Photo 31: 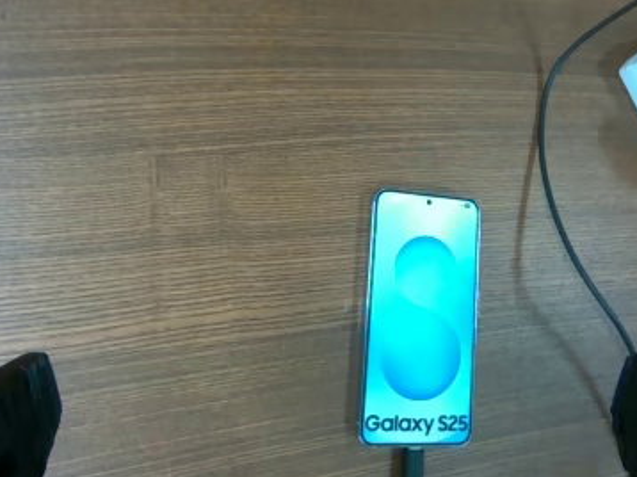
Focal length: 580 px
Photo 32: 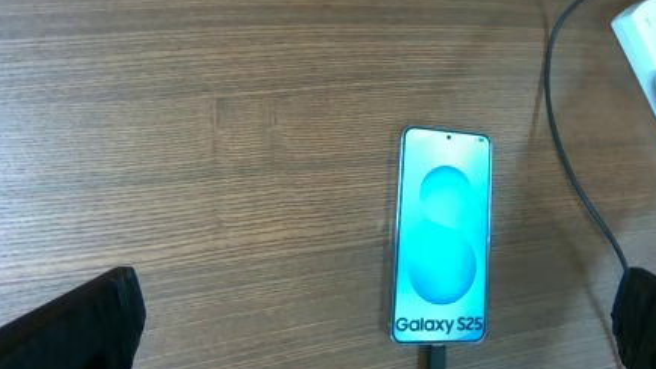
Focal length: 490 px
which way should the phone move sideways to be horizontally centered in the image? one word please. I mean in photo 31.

left

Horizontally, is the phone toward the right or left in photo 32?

right

